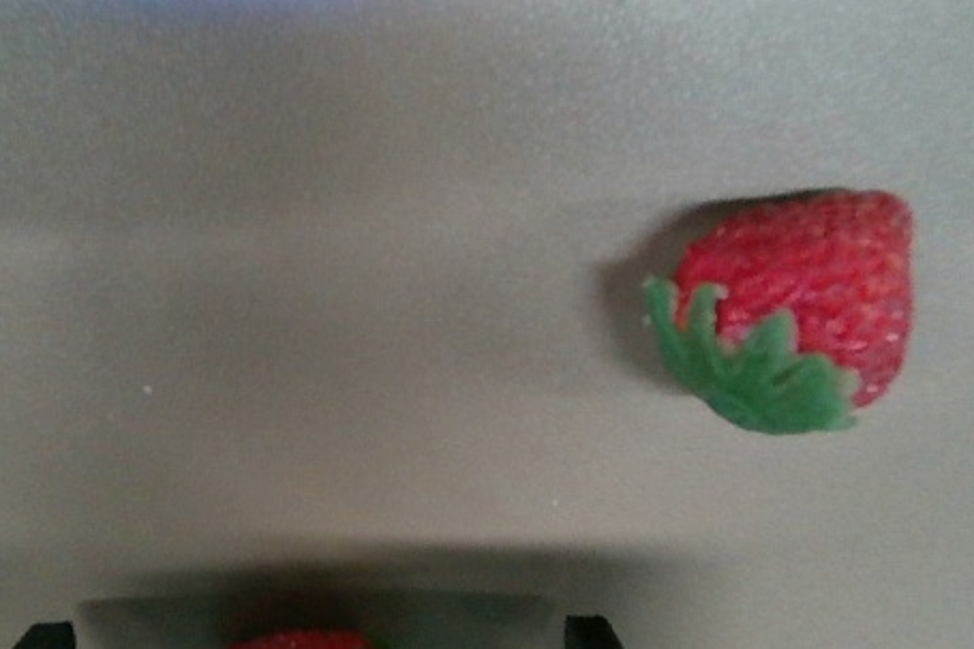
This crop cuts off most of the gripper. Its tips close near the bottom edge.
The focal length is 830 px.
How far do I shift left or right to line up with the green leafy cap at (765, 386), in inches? Right 2.3 inches.
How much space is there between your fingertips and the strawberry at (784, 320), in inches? 4.2 inches.
